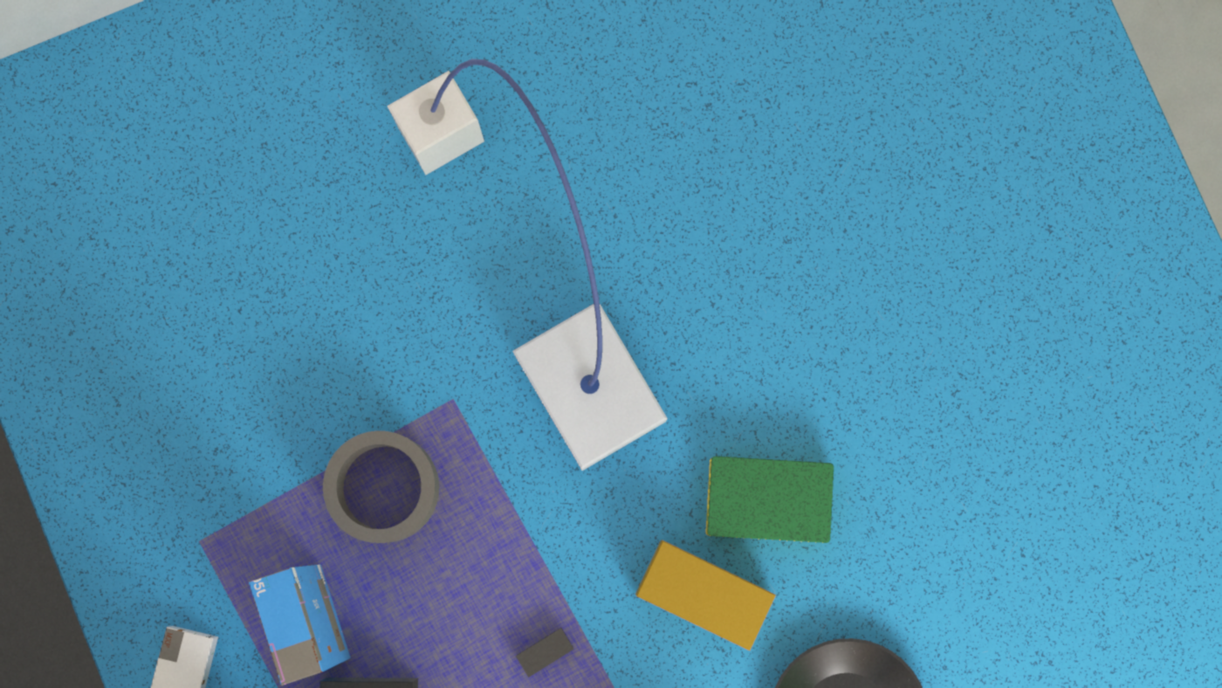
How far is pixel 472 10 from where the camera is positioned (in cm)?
182.2

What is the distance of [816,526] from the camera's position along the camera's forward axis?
1.743 m

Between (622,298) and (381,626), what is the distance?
374 mm

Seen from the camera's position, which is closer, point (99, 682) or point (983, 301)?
point (983, 301)

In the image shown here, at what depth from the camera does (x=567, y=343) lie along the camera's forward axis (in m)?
1.739

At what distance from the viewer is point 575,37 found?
71.64 inches

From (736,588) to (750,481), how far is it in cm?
9.9

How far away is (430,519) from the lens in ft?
5.822

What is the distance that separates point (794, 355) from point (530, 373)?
249 millimetres

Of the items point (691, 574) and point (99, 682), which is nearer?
point (691, 574)

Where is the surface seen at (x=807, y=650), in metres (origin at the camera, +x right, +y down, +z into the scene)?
(0.177, 0.276, 1.743)

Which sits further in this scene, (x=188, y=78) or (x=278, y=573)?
(x=188, y=78)

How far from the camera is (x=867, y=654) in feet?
5.737

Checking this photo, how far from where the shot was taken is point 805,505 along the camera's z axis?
1.745 m

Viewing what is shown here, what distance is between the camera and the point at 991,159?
1810 mm

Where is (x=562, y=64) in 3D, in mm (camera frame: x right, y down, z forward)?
(-45, -263, 1817)

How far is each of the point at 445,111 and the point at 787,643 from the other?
0.571 m
